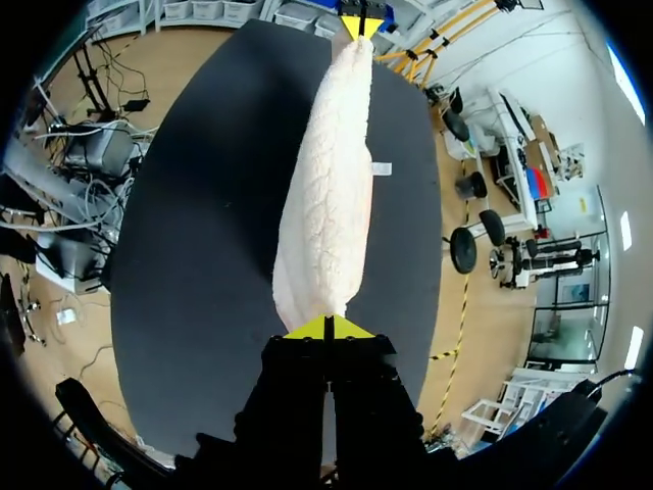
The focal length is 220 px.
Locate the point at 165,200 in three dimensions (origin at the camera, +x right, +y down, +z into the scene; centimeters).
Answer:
(-27.7, -7.0, 27.6)

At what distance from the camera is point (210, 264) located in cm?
29.6

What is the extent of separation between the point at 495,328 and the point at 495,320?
0.106 m

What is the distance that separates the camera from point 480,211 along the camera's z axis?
69.43 inches

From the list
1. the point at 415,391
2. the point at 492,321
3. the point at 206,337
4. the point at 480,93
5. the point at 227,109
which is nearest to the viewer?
the point at 206,337

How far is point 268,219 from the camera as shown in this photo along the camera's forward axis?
342 mm

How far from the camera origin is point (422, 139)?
1.742 ft

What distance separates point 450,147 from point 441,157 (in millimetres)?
182

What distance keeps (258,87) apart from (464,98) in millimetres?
2309

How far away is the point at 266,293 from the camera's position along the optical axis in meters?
0.324

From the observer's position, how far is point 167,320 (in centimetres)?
25.2

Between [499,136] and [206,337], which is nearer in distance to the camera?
[206,337]

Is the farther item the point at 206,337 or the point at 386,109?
the point at 386,109

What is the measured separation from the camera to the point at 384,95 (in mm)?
497

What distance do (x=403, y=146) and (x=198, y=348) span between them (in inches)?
24.34

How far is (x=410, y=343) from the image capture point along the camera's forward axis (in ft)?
1.383

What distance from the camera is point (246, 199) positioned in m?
0.332

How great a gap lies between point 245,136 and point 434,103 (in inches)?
85.36

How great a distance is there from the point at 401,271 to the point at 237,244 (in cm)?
32.3

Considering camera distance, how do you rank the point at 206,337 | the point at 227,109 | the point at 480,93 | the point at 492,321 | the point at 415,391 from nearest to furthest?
the point at 206,337 → the point at 227,109 → the point at 415,391 → the point at 480,93 → the point at 492,321

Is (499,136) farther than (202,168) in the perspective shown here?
Yes

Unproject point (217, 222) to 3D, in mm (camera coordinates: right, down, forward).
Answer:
(-182, -33, 310)

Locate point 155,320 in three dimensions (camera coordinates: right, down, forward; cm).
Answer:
(-28.2, 12.4, 24.2)
